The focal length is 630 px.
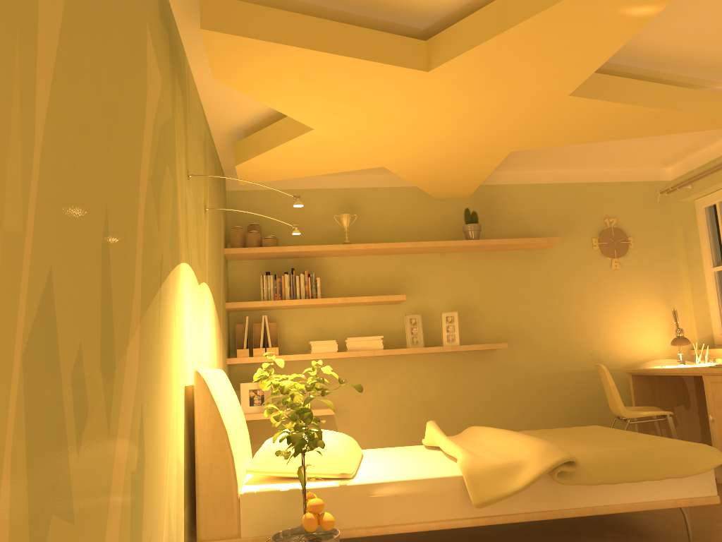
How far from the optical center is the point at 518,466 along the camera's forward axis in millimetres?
2676

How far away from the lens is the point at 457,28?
2695 mm

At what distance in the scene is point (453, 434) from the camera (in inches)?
192

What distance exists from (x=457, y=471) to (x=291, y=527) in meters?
0.76

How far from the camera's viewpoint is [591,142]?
3.88 m

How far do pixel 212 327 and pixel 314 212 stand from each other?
1.64m

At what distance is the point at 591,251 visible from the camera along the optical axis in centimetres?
524

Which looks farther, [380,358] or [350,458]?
[380,358]

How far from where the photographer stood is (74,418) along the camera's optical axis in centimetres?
124

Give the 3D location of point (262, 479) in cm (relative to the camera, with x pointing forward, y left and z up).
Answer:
(283, 45, -94)

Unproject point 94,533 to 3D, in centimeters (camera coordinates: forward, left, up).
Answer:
(134, 57, -56)

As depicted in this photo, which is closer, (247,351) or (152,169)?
(152,169)

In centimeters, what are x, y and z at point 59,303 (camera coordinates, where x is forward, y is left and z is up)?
(119, 57, -6)

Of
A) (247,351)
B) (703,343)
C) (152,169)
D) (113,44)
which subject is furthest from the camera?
(703,343)

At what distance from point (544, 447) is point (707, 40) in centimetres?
222

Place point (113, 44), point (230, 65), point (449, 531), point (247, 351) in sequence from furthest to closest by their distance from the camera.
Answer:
point (247, 351) > point (449, 531) > point (230, 65) > point (113, 44)

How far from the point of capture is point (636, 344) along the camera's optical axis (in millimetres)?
5158

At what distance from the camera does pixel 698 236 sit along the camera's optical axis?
5.32 meters

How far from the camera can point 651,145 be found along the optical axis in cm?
477

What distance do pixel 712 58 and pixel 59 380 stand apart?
3.59m

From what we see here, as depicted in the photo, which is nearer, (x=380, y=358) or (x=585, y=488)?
(x=585, y=488)

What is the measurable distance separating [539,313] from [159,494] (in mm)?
3750

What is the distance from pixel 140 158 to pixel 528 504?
2082 mm
